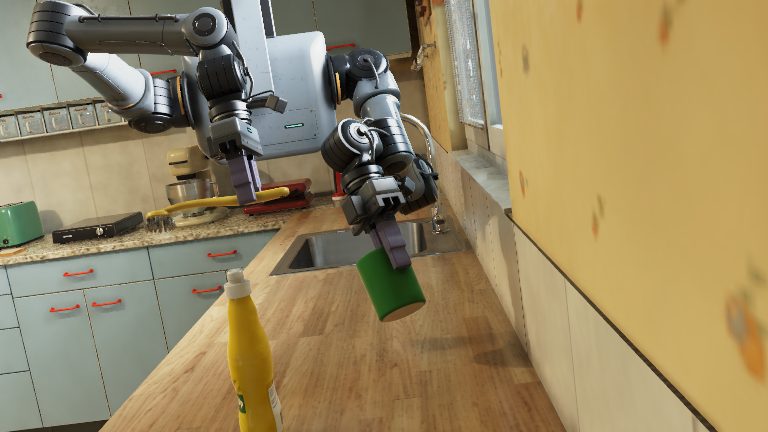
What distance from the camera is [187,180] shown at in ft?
10.049

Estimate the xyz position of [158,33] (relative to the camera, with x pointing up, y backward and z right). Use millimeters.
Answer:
(302, -1127, -374)

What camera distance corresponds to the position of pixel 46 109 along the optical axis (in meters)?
3.224

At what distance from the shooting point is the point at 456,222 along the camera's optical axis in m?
2.096

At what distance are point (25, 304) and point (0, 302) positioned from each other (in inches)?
4.26

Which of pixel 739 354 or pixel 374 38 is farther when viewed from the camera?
pixel 374 38

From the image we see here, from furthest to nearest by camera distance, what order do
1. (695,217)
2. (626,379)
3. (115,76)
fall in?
1. (115,76)
2. (626,379)
3. (695,217)

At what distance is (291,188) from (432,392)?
2.202 metres

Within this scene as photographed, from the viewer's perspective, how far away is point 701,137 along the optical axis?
33.2 centimetres

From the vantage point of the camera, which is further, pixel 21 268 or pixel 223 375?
pixel 21 268

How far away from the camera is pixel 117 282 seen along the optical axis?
9.501 feet

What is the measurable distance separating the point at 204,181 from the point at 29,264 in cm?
80.5

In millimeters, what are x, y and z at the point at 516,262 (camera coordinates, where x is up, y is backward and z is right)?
(-68, -990, 193)

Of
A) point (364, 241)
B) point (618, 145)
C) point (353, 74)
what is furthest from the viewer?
point (364, 241)

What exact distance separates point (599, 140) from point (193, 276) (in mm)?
2588

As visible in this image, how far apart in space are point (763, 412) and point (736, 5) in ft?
0.588

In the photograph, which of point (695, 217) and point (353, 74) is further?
point (353, 74)

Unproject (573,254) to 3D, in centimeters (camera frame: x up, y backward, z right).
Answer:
(-3.6, -63.9, 17.8)

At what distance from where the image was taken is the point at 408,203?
4.485ft

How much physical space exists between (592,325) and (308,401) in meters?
0.492

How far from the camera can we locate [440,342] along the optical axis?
1.105m

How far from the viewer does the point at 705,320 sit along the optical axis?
0.357 metres

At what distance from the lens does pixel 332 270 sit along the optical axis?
5.580 ft
